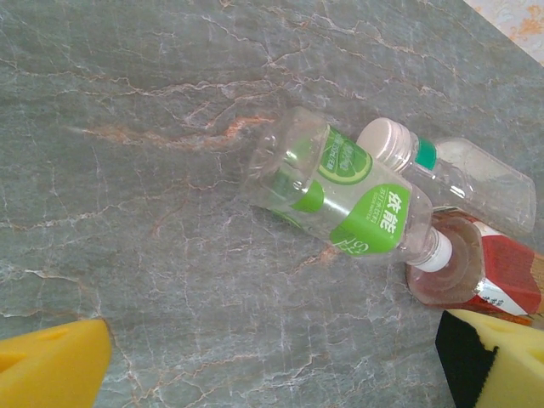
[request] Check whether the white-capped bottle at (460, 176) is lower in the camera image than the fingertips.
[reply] no
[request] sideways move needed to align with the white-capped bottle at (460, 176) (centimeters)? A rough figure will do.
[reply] right: 14 centimeters
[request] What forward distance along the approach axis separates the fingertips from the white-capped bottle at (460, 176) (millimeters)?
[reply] 168 millimeters
